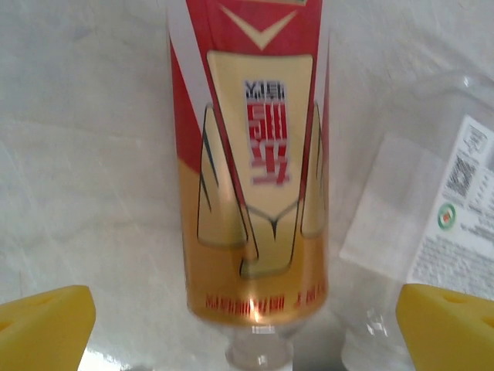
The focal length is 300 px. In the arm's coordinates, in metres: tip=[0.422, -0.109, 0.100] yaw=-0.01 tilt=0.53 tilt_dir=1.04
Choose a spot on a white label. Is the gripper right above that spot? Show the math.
White label: pixel (453, 259)
Spot straight below the gripper: (232, 285)
Offset right in the picture ≈ 0.111 m
Offset up in the picture ≈ -0.001 m
Picture right, in the arm's axes = (cos(yaw), sin(yaw)) = (cos(-0.01), sin(-0.01)) = (1.000, -0.010)
Picture up, in the arm's axes = (-sin(yaw), cos(yaw)) = (0.010, 1.000)
Move = offset right * picture right + offset up * picture up = 0.111 * (1.000, -0.010) + (-0.001) * (0.010, 1.000) = (0.111, -0.002) m
Goal = tip + move = (0.422, -0.109) + (0.111, -0.002) = (0.533, -0.111) m
Distance to move = sqrt(0.111^2 + (-0.002)^2) = 0.111 m
Lined up (within 0.02 m)? 0.111 >= 0.02, so no
